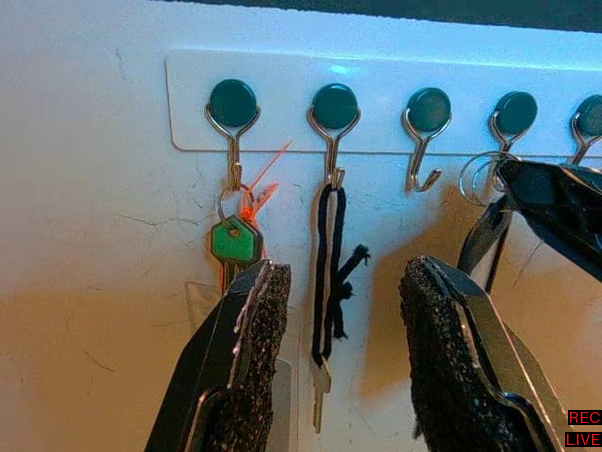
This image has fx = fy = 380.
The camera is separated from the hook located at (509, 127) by 13.5 centimeters.
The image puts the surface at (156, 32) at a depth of 11.0 centimeters.
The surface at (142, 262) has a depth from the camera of 13.7 centimeters.
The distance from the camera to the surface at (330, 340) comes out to 15.6 centimeters.
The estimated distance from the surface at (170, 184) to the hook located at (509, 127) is 11.9 centimeters.
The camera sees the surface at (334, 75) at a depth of 12.2 centimeters.
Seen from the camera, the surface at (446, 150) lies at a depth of 13.6 centimeters.
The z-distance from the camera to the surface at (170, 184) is 12.8 centimeters.
